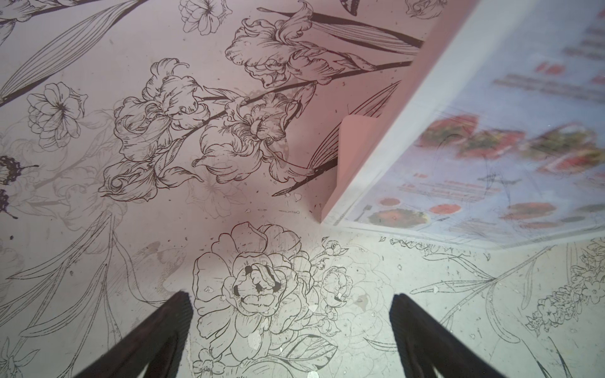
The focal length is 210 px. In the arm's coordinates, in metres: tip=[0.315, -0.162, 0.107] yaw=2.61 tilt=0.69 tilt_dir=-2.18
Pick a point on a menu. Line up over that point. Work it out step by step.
Menu: at (498, 176)
Where the gripper would land: (286, 270)
Offset right in the picture ≈ 0.084 m
Offset up in the picture ≈ 0.051 m
Picture right, in the arm's axes = (cos(yaw), sin(yaw)) = (cos(2.61), sin(2.61)) = (-0.862, 0.507)
Picture up, in the arm's axes = (-sin(yaw), cos(yaw)) = (-0.507, -0.862)
Move = offset right * picture right + offset up * picture up = 0.084 * (-0.862, 0.507) + 0.051 * (-0.507, -0.862) = (-0.098, -0.001) m
Goal = tip + move = (0.315, -0.162) + (-0.098, -0.001) = (0.217, -0.163) m
Distance to move = sqrt((-0.098)^2 + (-0.001)^2) = 0.098 m
Lined up before the move (within 0.02 m)? 0.098 >= 0.02, so no
